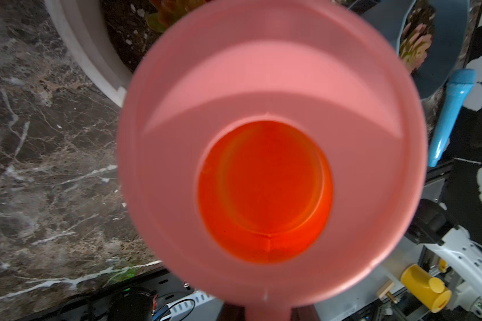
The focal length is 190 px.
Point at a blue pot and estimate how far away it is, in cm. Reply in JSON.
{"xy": [387, 16], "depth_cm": 23.8}
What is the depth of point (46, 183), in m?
0.247
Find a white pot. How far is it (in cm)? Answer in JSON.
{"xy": [77, 18], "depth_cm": 11.8}
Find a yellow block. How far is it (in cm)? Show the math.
Location: (427, 287)
Edges: (416, 297), (434, 277)
Apparent size = √((434 - 416)² + (297 - 277)²) = 27 px
Actual size ≈ 9.4 cm
Distance from the camera = focal length × actual size / apparent size = 190 × 9.4 / 27 = 66.1 cm
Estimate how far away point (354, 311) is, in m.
0.730
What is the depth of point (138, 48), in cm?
16.5
